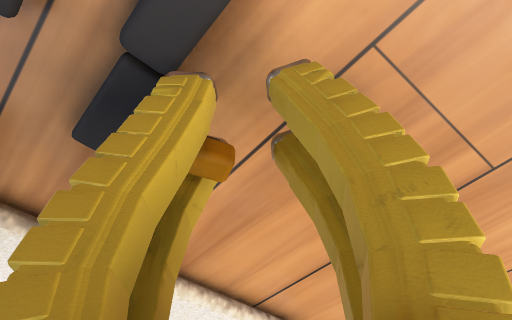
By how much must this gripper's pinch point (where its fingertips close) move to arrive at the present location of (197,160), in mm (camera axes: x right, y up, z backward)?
(-17, -16, 18)

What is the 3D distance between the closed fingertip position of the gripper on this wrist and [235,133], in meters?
0.053

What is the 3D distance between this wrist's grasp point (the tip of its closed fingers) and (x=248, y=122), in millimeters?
48

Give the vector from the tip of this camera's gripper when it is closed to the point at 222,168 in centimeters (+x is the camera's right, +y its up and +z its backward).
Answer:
(-0.9, -1.9, 1.5)

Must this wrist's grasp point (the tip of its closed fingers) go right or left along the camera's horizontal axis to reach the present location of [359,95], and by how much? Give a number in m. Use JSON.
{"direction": "right", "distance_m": 0.036}

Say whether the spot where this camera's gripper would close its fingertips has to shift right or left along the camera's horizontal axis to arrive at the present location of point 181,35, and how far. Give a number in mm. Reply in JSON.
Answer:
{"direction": "left", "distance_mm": 27}

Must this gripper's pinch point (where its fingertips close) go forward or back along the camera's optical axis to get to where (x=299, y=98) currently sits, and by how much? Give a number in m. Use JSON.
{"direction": "back", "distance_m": 0.031}

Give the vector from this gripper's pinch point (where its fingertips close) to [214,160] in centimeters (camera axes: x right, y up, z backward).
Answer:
(-1.1, -1.6, 1.8)

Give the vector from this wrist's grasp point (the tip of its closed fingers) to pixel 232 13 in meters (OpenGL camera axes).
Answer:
(-0.007, 0.048, -0.010)

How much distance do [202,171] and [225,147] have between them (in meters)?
0.012

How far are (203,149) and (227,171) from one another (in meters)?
0.012

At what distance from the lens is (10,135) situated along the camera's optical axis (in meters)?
0.198

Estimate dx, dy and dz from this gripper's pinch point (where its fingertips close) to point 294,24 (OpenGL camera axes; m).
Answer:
(0.021, 0.045, -0.013)

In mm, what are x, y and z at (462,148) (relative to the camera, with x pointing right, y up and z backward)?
(120, 7, -206)

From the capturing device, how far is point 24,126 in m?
0.195

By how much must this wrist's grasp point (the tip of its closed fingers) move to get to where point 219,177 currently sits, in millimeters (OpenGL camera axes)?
(-10, -23, 13)

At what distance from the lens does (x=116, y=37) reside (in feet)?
0.533

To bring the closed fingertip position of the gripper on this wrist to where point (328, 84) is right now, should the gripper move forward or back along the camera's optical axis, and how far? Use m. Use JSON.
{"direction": "back", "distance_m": 0.029}

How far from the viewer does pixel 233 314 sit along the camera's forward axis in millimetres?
300

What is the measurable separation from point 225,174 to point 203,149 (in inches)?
0.51
